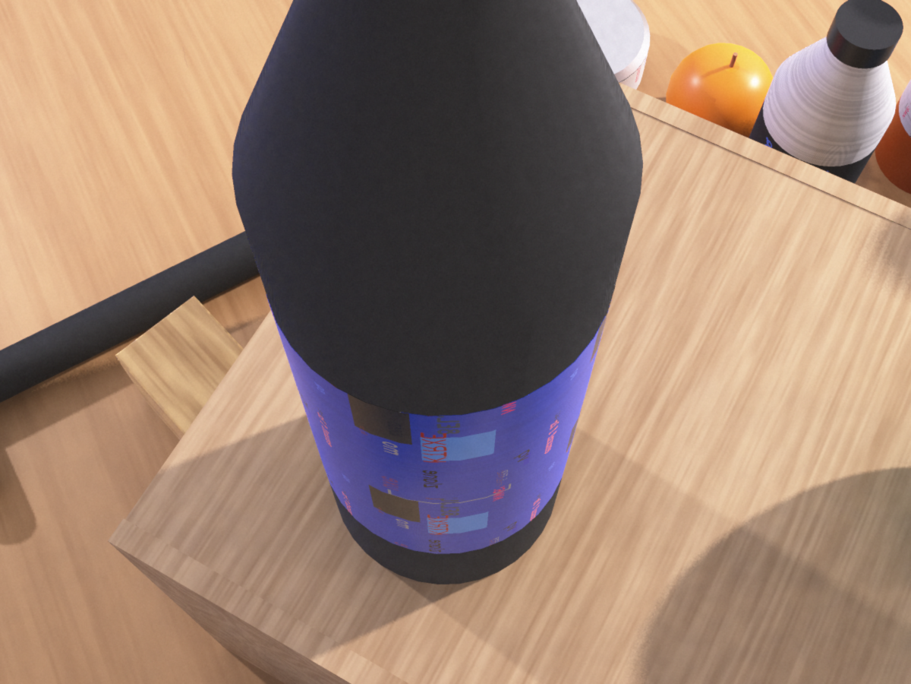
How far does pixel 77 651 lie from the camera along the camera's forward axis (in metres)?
0.54

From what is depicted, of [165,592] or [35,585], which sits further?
[35,585]

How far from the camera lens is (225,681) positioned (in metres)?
0.54

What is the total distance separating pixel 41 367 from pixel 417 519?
0.36 meters

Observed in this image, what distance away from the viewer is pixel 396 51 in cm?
15.5

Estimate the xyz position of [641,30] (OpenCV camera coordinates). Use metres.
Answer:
(0.111, -0.186, 0.663)

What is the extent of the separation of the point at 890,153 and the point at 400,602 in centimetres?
44.3

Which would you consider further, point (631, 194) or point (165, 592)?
point (165, 592)

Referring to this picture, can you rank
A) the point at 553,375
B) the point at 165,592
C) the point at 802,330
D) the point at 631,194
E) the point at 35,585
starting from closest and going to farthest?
the point at 631,194 → the point at 553,375 → the point at 802,330 → the point at 165,592 → the point at 35,585

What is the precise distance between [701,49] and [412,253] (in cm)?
50.9

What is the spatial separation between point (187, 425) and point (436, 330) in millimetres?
364

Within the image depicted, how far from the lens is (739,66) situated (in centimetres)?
62.3

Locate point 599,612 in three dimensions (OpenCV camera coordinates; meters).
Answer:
(0.046, 0.086, 0.354)

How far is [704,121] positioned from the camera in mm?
434

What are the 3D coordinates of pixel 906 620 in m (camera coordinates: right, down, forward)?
(0.143, 0.089, 0.353)

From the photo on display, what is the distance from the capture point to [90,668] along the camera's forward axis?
1.774ft

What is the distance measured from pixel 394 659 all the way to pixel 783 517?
136 mm

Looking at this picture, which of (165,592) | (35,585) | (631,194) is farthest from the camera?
(35,585)

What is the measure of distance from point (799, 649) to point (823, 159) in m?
0.27

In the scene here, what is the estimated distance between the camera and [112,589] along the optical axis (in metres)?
0.56

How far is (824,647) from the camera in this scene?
13.76 inches

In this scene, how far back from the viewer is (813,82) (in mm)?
518
